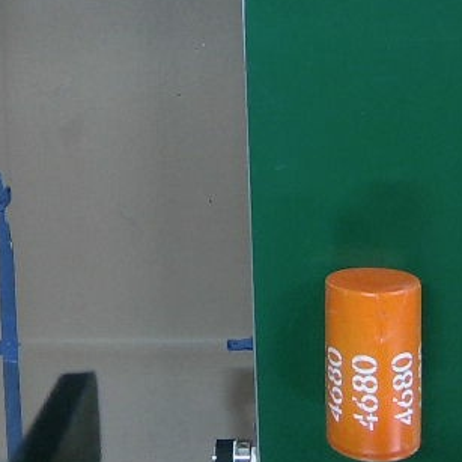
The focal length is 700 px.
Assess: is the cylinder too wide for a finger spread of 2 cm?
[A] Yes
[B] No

A

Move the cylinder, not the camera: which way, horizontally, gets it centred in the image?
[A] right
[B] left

B

